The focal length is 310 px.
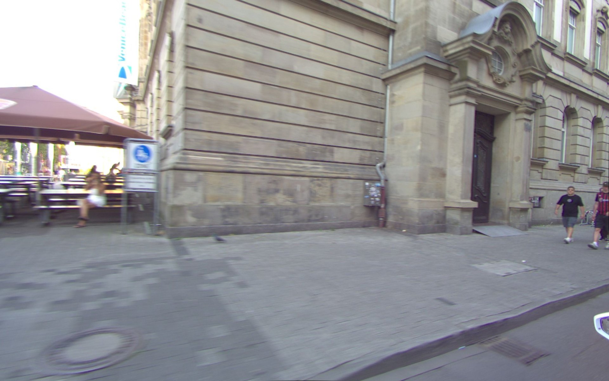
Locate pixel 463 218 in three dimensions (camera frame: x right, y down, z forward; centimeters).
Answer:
(479, 77, 954)

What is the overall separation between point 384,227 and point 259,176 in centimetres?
438

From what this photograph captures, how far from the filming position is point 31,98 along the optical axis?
7.73 meters

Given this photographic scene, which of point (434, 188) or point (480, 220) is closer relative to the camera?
point (434, 188)

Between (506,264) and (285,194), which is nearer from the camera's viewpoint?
(506,264)

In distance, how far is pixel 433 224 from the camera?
9.53m

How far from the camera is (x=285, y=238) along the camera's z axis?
764 centimetres

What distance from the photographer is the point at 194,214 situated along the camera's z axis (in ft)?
23.8

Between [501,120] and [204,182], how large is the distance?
34.6 feet

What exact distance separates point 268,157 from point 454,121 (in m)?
5.83

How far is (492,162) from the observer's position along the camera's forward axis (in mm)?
11654

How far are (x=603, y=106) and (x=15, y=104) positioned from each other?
2600cm

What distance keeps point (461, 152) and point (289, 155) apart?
17.0ft

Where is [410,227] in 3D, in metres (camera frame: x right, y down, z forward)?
(3.08, 0.97, 9.22)

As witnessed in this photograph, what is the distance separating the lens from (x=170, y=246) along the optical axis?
6.34 metres

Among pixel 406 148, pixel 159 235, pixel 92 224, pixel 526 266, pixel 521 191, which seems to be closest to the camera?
pixel 526 266

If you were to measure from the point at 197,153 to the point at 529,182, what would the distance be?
13.9m

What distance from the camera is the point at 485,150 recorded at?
11.6m

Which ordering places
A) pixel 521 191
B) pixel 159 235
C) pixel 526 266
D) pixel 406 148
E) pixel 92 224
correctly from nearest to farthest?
pixel 526 266, pixel 159 235, pixel 92 224, pixel 406 148, pixel 521 191

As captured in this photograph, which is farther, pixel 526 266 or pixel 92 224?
pixel 92 224

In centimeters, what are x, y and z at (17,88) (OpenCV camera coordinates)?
(-764, -264, 826)

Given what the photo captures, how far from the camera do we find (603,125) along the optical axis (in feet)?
59.5

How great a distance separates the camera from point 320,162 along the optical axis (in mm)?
9299
